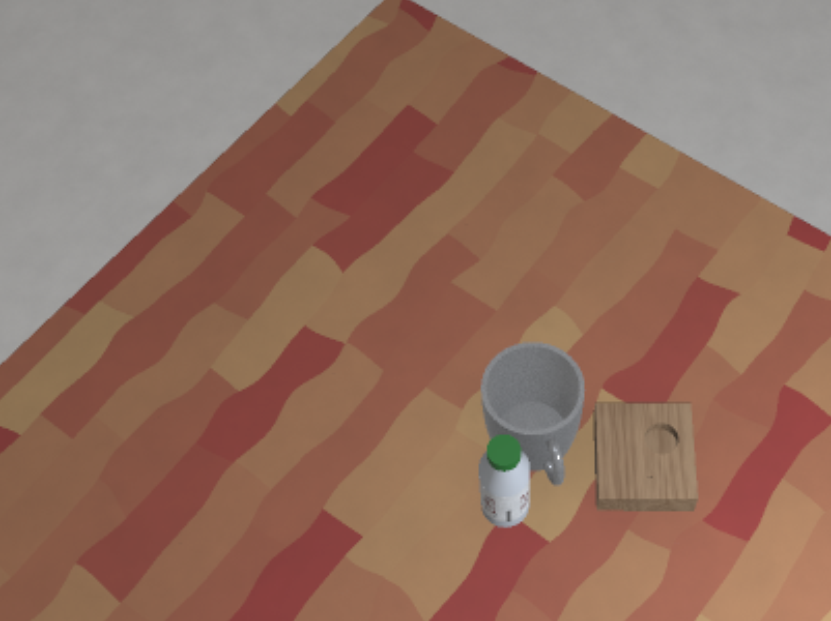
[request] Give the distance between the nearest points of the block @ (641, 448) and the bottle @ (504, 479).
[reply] 6.5 centimeters
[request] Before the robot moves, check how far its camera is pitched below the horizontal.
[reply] 60 deg
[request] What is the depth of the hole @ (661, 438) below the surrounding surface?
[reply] 1.4 centimeters
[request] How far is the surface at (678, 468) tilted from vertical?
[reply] 90 deg
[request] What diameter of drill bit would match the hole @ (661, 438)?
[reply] 3.3 centimeters
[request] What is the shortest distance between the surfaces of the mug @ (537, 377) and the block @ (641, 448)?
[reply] 1.7 centimeters
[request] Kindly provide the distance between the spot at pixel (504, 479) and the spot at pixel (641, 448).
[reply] 16.4 centimeters
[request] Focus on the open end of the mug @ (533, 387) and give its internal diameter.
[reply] 8.6 centimeters
